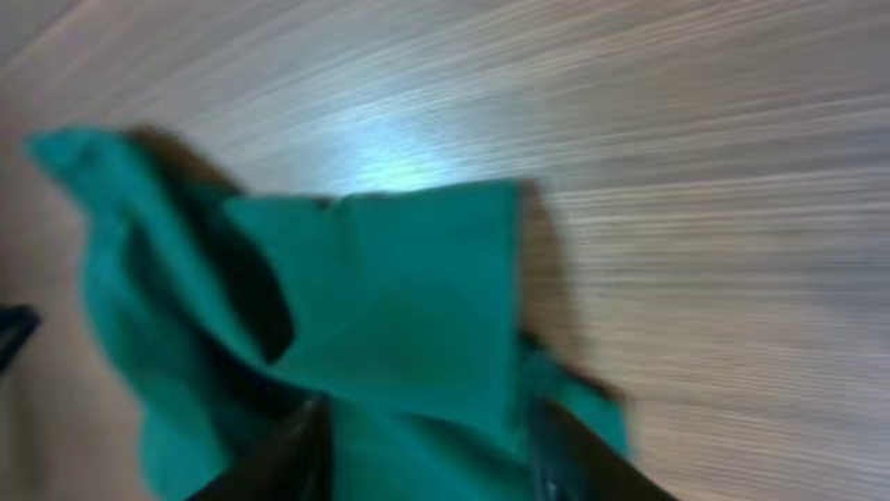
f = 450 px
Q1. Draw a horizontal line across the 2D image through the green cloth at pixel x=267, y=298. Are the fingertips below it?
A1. Yes.

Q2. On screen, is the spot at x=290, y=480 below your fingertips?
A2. Yes.

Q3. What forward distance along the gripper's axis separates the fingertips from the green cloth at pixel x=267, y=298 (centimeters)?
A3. 19.0cm more.

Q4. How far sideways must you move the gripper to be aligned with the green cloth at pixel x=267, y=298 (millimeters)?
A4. Roughly 118mm left for the green cloth at pixel x=267, y=298.

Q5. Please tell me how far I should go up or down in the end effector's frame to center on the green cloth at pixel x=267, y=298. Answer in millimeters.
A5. The up/down offset of the green cloth at pixel x=267, y=298 from the tool axis, in the gripper frame, is 85mm down.

